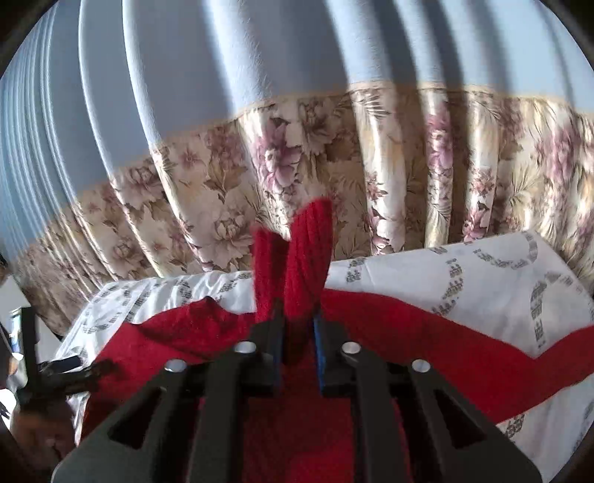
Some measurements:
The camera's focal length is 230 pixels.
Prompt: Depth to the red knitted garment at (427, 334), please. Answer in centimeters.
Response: 17.7 cm

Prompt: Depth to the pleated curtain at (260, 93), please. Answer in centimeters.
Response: 30.5 cm

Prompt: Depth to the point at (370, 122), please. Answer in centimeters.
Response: 31.8 cm

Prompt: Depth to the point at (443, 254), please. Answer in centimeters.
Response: 28.9 cm

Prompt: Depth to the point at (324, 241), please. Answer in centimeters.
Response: 11.9 cm

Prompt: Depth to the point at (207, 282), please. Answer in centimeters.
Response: 37.0 cm

